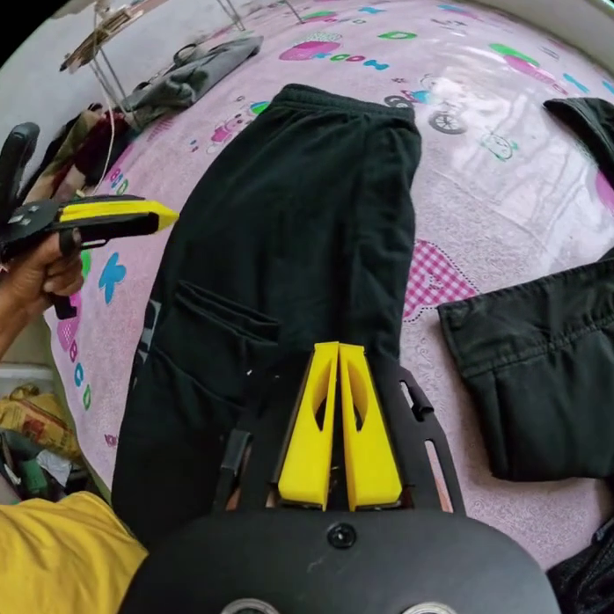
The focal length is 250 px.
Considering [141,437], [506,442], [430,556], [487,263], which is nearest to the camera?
[430,556]

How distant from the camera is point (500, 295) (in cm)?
17.7

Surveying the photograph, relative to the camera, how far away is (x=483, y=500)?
140 mm

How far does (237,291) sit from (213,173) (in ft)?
0.495

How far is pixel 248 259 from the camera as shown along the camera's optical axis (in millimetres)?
239

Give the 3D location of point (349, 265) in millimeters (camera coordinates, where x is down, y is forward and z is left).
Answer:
(-37, 213, -37)

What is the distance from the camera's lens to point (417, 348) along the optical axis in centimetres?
19.6

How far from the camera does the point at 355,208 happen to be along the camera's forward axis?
22.2cm

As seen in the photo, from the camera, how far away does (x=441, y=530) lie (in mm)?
33

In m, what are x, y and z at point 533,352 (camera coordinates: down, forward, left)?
(0.031, 0.149, -0.190)

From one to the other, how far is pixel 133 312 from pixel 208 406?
21.1 cm

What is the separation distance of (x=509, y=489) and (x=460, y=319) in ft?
0.563

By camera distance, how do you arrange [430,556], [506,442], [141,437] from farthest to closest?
[141,437] > [506,442] > [430,556]

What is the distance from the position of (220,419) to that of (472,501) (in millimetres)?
248

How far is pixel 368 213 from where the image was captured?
0.216 meters

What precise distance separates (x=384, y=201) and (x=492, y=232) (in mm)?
115

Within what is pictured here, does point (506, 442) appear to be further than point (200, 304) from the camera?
No

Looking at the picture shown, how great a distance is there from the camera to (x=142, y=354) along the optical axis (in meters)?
0.260

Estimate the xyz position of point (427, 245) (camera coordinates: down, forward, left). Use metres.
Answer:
(-0.062, 0.217, -0.113)

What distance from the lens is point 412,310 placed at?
0.207 meters

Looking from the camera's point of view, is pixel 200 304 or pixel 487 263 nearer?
pixel 487 263

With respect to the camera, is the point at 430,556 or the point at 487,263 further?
the point at 487,263

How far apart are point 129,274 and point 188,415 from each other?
255 millimetres
